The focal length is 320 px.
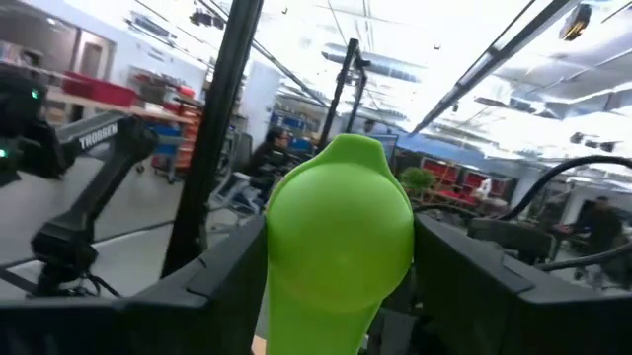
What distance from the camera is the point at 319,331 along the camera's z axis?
103 mm

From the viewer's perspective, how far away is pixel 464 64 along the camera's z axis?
4827 millimetres

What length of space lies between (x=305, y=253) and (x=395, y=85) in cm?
543.2

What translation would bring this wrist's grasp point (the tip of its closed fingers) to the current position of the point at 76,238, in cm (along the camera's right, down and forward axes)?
(-43.5, 8.9, 46.0)

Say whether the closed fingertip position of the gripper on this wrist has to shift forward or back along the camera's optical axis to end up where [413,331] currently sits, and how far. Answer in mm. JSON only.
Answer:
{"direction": "forward", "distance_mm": 98}

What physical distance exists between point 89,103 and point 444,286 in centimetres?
302.2

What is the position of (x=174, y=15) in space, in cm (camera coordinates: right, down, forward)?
(-195.3, -228.6, 445.9)

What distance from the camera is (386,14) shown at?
4397mm

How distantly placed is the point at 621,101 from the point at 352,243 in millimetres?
5893

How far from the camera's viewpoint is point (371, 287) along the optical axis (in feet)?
0.294

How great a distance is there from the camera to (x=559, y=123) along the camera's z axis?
4744 millimetres

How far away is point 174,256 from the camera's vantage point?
1.657 ft

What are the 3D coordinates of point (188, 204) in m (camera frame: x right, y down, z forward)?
(-0.190, 0.040, 0.485)

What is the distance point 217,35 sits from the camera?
4.924 meters

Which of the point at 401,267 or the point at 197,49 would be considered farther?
the point at 197,49

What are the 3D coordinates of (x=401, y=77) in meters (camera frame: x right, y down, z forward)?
(1.404, -1.617, 5.127)

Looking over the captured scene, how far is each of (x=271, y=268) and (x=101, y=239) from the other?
9.294 ft

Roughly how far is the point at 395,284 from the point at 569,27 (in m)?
4.289

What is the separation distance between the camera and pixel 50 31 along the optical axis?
11.754 ft

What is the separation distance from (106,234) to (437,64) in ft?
16.315

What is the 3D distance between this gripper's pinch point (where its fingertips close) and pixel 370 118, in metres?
5.238

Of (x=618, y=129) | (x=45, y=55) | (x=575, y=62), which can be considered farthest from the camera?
(x=618, y=129)

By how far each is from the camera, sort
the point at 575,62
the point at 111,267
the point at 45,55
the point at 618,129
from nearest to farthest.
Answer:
the point at 111,267, the point at 45,55, the point at 575,62, the point at 618,129

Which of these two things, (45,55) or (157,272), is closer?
(157,272)

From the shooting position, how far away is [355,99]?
4524mm

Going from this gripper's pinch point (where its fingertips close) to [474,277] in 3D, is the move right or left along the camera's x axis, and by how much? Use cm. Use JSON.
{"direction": "right", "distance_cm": 2.6}
